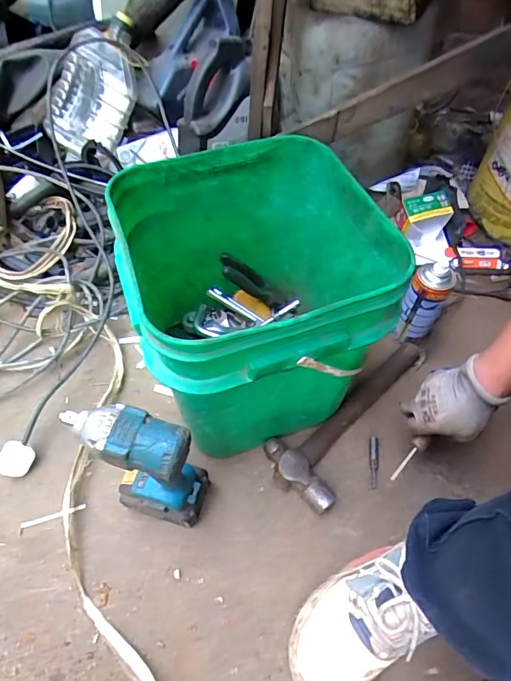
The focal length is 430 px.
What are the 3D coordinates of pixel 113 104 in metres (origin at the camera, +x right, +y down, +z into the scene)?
(-0.265, -0.439, 0.807)

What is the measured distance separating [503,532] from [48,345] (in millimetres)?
761

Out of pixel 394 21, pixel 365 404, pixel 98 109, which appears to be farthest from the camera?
pixel 98 109

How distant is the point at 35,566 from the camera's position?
23.78 inches

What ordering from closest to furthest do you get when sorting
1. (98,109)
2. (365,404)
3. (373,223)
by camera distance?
(373,223) → (365,404) → (98,109)

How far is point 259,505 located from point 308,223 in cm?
45.0

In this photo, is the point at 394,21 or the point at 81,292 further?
the point at 81,292

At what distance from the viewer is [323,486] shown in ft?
2.14

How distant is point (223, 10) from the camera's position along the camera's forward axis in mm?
608

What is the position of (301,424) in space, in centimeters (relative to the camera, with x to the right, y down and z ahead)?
(7.5, 13.8, 70.9)

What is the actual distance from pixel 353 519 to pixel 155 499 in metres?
0.30

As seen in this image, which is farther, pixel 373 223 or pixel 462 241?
pixel 462 241

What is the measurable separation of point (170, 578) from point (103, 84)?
81.2cm

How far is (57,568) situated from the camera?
1.982ft

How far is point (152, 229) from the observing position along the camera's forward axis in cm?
64.3

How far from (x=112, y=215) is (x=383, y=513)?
22.58 inches

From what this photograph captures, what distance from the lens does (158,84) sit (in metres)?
0.77

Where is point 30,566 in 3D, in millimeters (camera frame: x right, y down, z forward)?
(-313, 315, 603)

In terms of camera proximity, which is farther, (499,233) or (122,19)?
(499,233)

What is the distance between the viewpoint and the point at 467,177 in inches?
35.60

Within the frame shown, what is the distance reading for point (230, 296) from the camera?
0.78 m

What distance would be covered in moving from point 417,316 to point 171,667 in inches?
24.42

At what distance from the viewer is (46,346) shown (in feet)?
2.60
